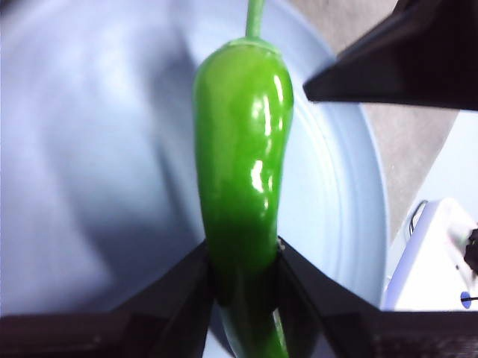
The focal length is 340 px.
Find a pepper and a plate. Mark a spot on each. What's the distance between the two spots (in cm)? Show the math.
Pepper: at (243, 165), depth: about 9.7 cm
Plate: at (90, 165), depth: about 13.9 cm
Gap across the image: about 6.2 cm
Depth gap = 13.9 - 9.7 = 4.2 cm
Straight-line distance = sqrt(gap across the image^2 + depth gap^2) = sqrt(6.2^2 + 4.2^2) = 7.5 cm
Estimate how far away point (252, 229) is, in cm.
10.3
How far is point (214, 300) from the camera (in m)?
0.13
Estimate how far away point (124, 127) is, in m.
0.15
